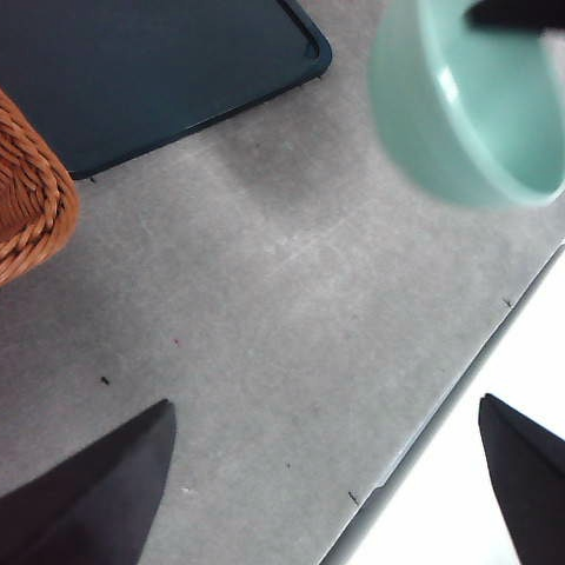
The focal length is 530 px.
**Question:** How would the gripper need to translate, in its own coordinates, for its tips to touch the basket @ (10, 194)? (in cm) Reply in plain English.
**Answer:** Shift 15.4 centimeters left, 2.1 centimeters up and 15.1 centimeters forward.

